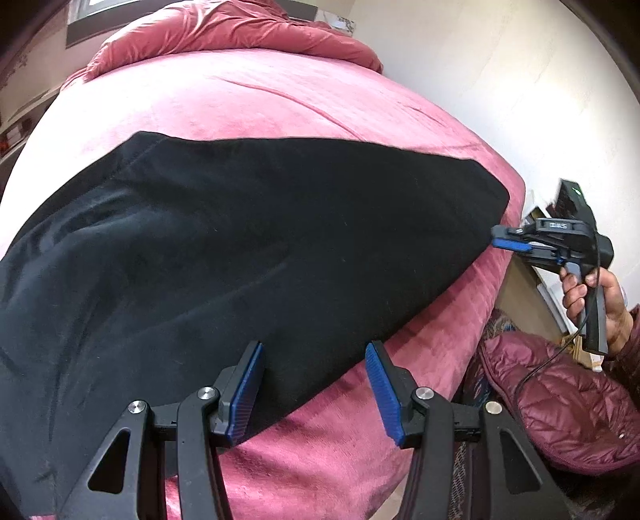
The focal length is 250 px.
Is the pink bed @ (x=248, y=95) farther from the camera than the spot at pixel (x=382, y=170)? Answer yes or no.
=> yes
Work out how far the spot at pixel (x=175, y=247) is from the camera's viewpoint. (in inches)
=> 5.6 inches
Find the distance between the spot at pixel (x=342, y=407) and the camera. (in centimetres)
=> 14.1 centimetres
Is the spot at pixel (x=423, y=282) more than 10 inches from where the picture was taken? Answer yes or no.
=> no
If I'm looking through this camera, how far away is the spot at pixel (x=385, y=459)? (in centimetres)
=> 12.8 centimetres
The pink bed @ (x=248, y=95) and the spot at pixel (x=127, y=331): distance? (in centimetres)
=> 39.5 centimetres
